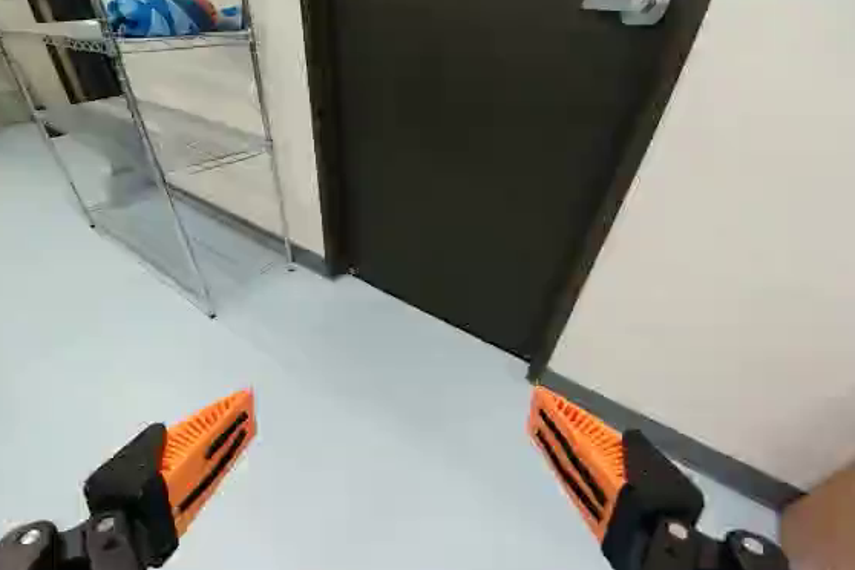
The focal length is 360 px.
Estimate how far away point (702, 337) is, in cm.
80.1
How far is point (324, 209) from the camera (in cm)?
138.9
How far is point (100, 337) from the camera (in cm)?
131.2
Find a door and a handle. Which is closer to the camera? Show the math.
Door: pixel (478, 132), depth ≈ 95.3 cm
Handle: pixel (639, 0), depth ≈ 61.1 cm
Compare the depths: 61.1 < 95.3
Answer: handle
